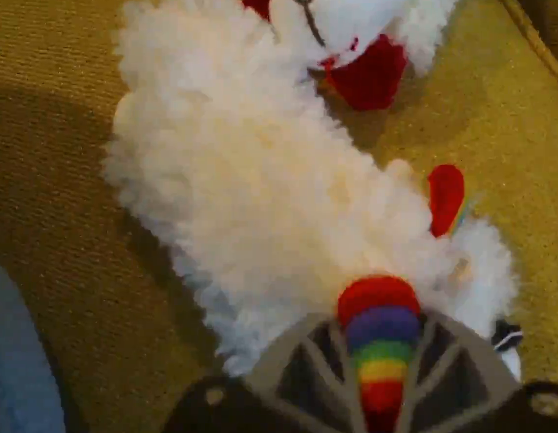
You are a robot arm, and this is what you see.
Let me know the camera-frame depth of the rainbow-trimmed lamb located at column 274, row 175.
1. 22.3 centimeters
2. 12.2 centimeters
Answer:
2.
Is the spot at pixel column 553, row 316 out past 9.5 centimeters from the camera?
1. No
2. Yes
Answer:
2.
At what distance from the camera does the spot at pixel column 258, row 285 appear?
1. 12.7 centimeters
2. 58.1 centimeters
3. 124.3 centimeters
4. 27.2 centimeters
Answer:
1.
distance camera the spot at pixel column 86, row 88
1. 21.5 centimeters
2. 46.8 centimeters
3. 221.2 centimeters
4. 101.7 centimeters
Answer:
1.
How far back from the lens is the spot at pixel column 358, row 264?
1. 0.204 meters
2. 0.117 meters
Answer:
2.
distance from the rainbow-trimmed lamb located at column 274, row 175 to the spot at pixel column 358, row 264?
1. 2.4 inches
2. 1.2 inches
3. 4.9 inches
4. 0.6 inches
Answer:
2.
